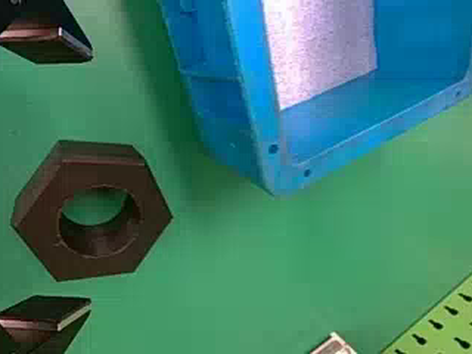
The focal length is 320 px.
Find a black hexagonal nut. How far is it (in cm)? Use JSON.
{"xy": [90, 174], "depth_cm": 19.7}
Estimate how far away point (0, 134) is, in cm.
20.8
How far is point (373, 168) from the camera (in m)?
0.410
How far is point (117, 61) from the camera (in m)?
0.229
